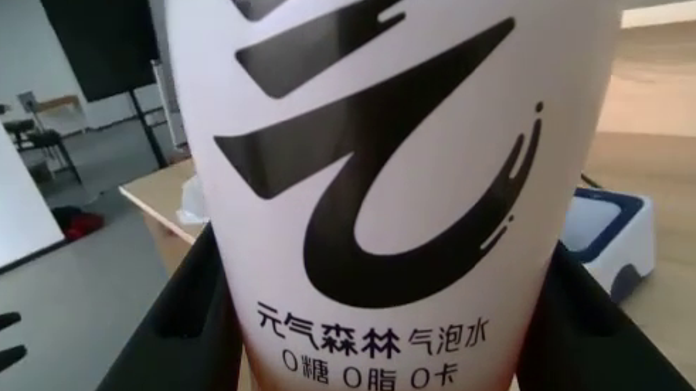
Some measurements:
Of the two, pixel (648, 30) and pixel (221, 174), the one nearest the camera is pixel (221, 174).
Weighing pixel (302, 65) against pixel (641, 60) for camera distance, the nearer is pixel (302, 65).
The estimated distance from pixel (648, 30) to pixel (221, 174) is 0.679 meters.
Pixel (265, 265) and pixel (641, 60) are 0.685 meters apart.
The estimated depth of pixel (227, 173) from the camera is 0.066 meters.
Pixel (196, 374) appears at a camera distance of 0.069 meters.
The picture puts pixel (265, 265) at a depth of 0.070 meters.
